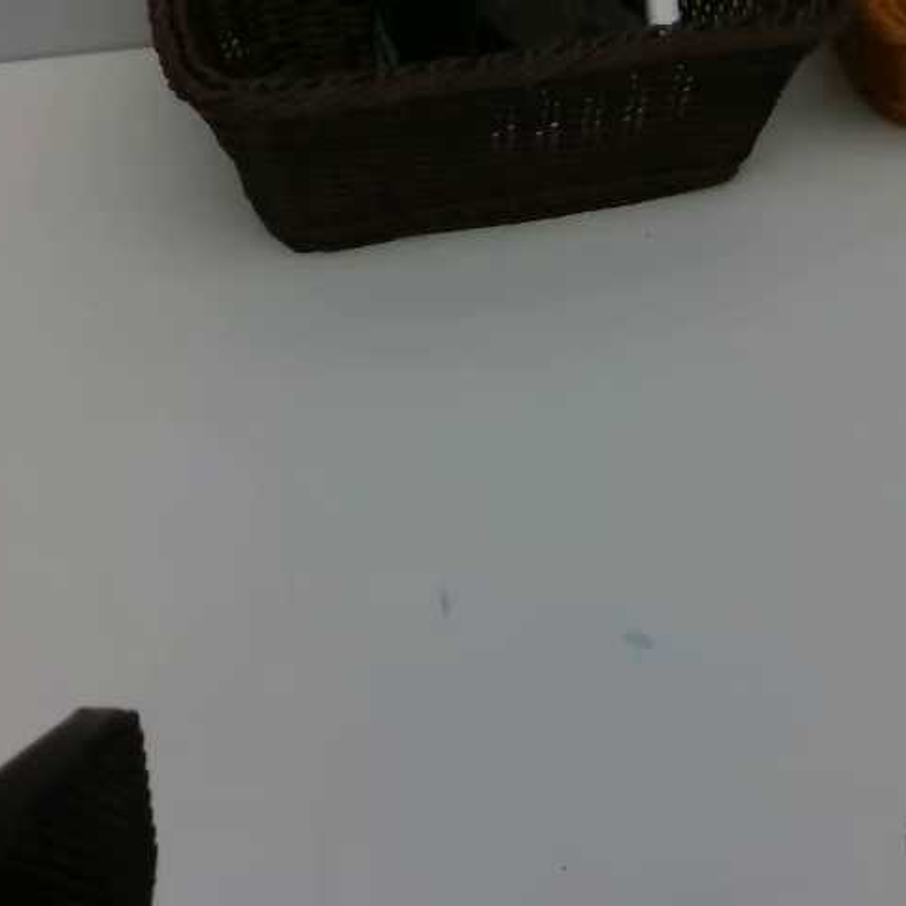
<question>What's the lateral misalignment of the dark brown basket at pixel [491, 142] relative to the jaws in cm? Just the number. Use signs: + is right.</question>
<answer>-0.5</answer>
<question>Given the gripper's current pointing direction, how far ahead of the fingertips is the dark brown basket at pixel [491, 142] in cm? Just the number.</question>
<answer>42.0</answer>
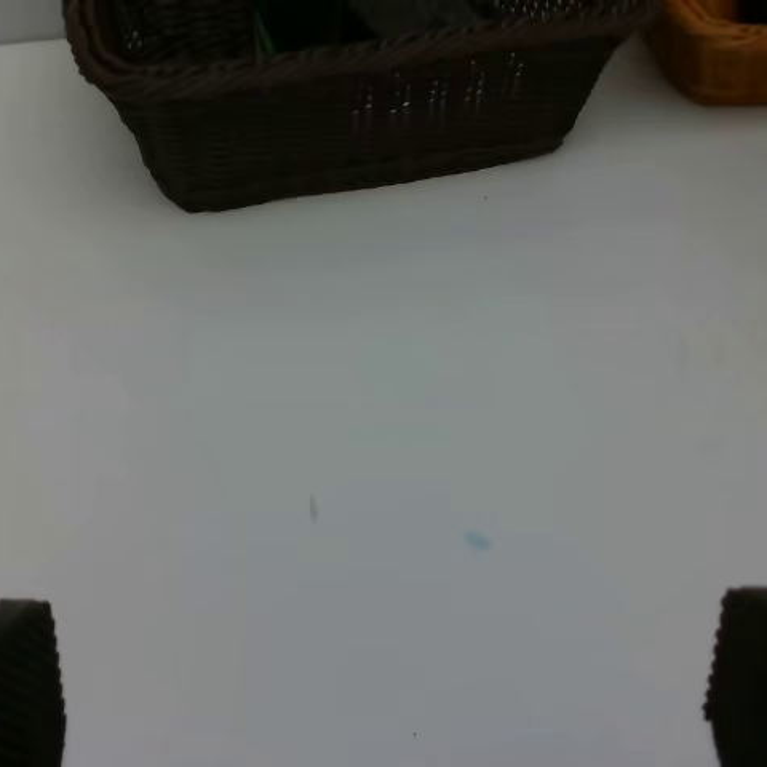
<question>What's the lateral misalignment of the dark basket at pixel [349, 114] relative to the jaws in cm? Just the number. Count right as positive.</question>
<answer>-0.5</answer>
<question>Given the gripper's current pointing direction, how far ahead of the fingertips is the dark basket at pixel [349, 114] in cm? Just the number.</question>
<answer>41.7</answer>
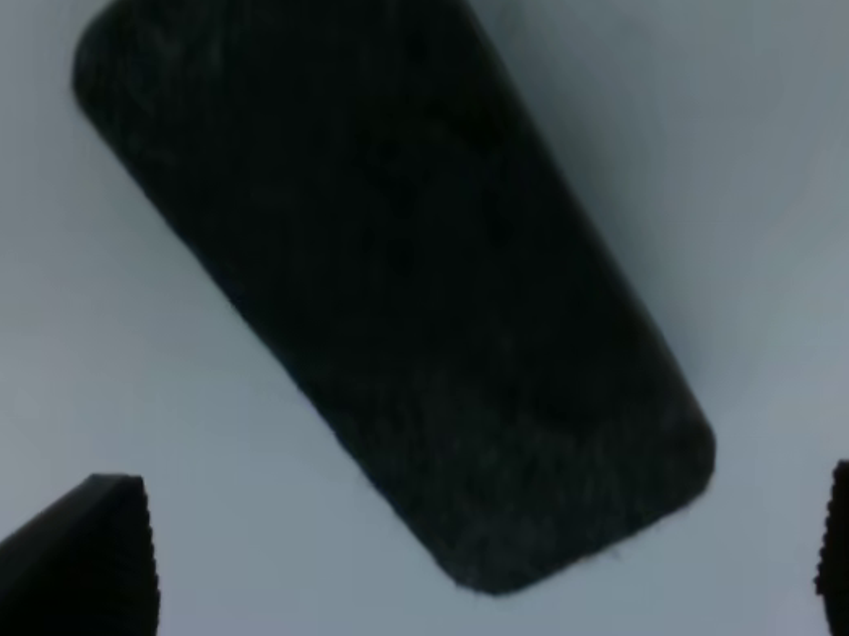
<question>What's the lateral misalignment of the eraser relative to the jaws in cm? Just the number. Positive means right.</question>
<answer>-1.3</answer>
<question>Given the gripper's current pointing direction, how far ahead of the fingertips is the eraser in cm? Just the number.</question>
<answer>2.7</answer>
